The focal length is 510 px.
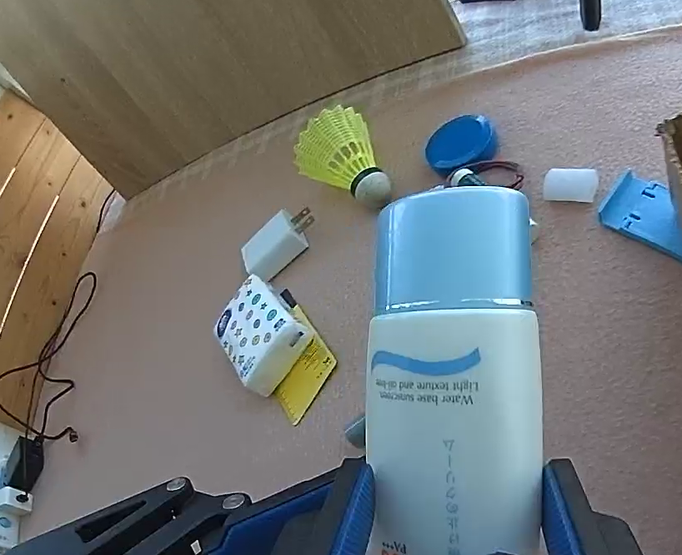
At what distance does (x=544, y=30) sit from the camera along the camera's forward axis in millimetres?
363

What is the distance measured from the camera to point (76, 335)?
2.110ft

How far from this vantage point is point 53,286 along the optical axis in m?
0.71

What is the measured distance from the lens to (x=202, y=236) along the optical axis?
51.7 centimetres

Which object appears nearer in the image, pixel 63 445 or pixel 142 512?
pixel 142 512

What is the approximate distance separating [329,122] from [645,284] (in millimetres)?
244

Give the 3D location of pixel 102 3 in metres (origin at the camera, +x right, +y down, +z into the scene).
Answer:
(-0.279, -0.304, 0.471)

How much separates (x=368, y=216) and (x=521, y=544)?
28.9cm

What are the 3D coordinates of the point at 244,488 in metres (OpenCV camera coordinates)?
(-0.069, 0.137, 0.321)

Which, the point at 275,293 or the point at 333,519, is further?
the point at 275,293

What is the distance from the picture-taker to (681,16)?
0.944ft

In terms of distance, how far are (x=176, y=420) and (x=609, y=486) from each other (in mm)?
337

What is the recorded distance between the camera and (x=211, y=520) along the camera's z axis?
0.13 m

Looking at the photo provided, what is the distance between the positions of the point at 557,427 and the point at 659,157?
16.5 centimetres

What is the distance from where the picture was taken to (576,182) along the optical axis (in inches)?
10.33

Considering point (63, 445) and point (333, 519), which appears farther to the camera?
point (63, 445)

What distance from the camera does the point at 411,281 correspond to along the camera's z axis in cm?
11.7
